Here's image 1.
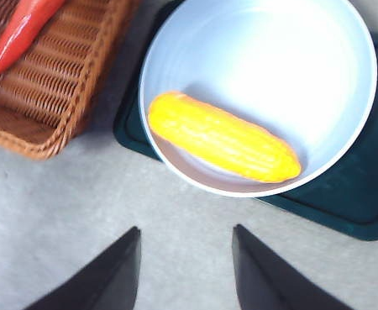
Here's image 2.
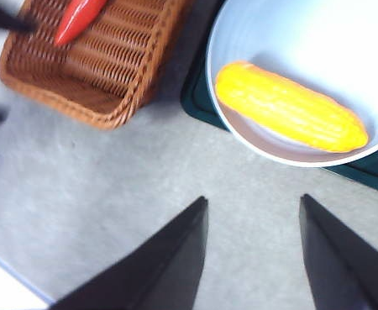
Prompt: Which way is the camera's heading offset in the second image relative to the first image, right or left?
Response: Left

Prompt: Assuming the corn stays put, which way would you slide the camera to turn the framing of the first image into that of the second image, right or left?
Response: Left

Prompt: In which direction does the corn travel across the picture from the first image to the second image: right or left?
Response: Right

